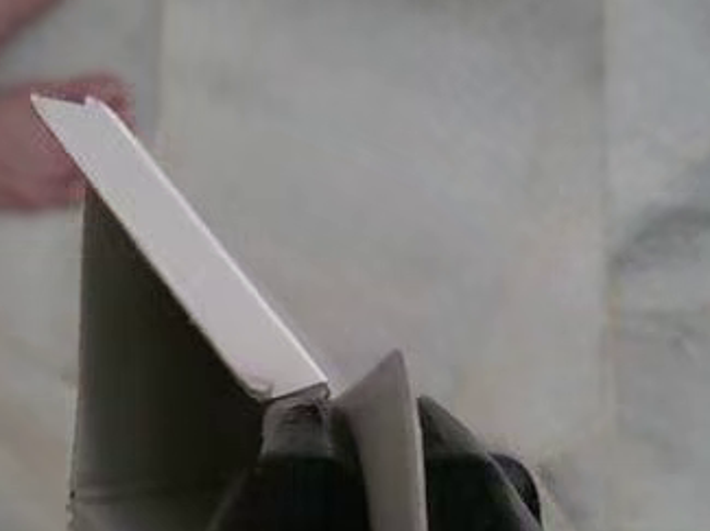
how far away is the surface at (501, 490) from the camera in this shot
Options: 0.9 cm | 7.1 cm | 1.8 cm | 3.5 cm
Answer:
7.1 cm
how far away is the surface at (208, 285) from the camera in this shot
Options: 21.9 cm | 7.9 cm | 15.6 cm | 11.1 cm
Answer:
11.1 cm
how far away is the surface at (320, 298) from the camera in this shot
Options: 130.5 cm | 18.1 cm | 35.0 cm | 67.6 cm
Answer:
67.6 cm
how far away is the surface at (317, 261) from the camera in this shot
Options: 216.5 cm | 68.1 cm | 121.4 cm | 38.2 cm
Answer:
68.1 cm
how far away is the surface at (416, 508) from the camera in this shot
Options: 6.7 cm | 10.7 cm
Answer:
6.7 cm
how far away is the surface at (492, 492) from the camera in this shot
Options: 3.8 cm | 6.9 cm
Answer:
6.9 cm
